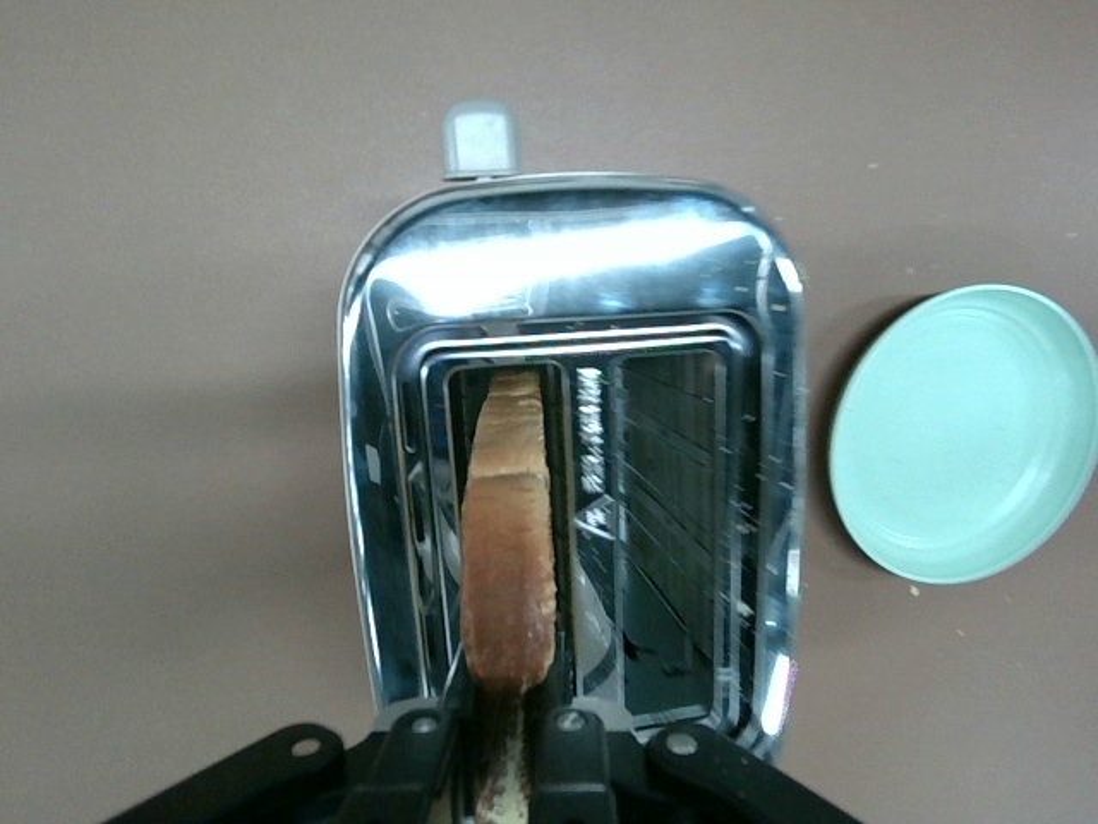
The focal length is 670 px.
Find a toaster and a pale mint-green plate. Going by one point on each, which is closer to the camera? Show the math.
Toaster: pixel (645, 292), depth ≈ 20.4 cm
Pale mint-green plate: pixel (966, 430), depth ≈ 44.8 cm
Comparison: 20.4 < 44.8
Answer: toaster
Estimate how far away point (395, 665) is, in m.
0.214
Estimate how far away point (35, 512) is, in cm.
35.7
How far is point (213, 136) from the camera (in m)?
0.337
